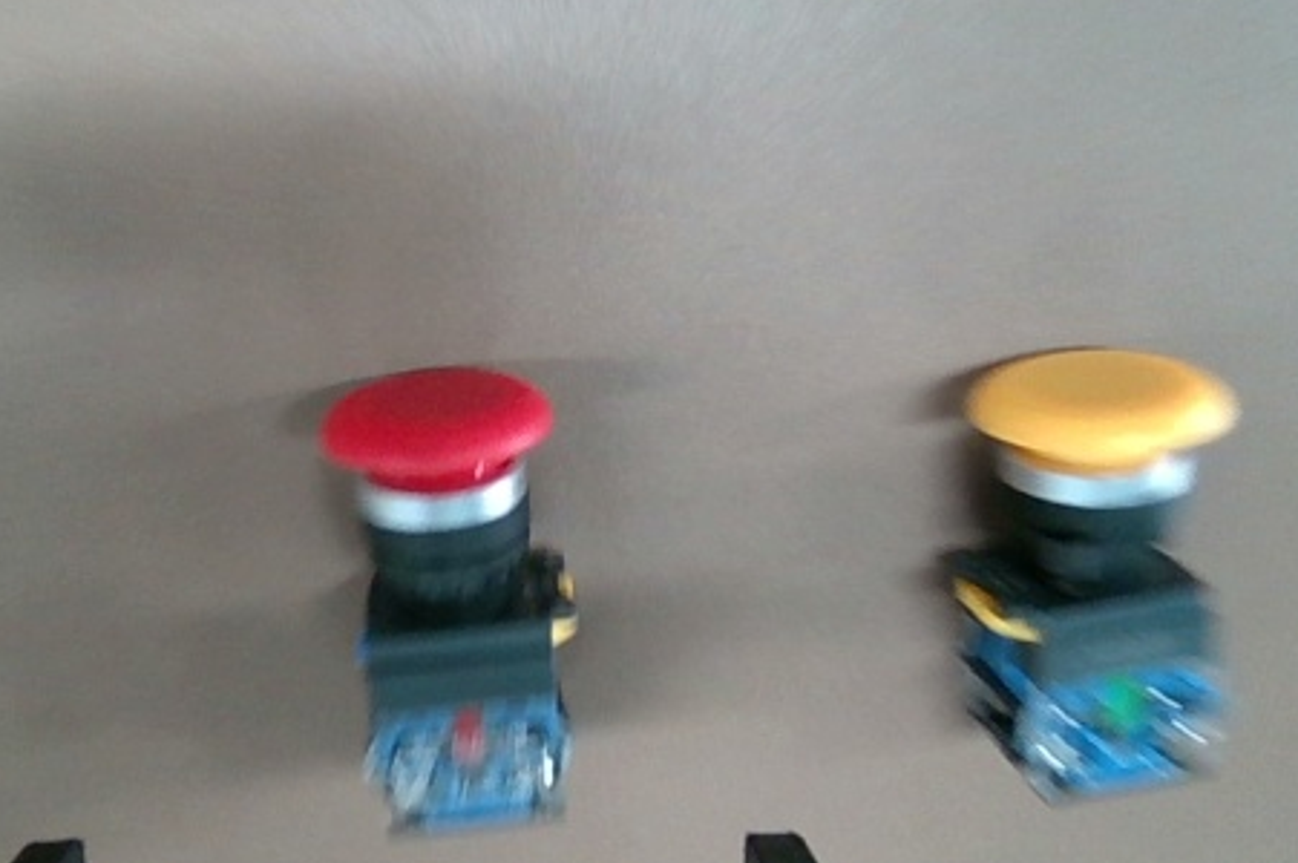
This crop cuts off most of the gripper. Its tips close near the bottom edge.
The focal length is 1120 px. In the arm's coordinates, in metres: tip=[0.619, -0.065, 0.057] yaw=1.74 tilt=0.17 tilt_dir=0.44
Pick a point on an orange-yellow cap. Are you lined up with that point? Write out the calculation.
Orange-yellow cap: pixel (1103, 407)
Where the gripper would land: (417, 762)
Gap right in the picture ≈ 0.116 m
Gap up in the picture ≈ 0.056 m
Picture right, in the arm's axes = (cos(yaw), sin(yaw)) = (cos(1.74), sin(1.74)) = (-0.168, 0.986)
Picture up, in the arm's axes = (-sin(yaw), cos(yaw)) = (-0.986, -0.168)
Move = gap right × picture right + gap up × picture up = 0.116 × (-0.168, 0.986) + 0.056 × (-0.986, -0.168) = (-0.075, 0.105) m
New position = tip + move = (0.619, -0.065) + (-0.075, 0.105) = (0.544, 0.040) m
Length of the move = √((-0.075)² + 0.105²) = 0.129 m
Lined up (within 0.02 m)? 0.129 ≥ 0.02, so no
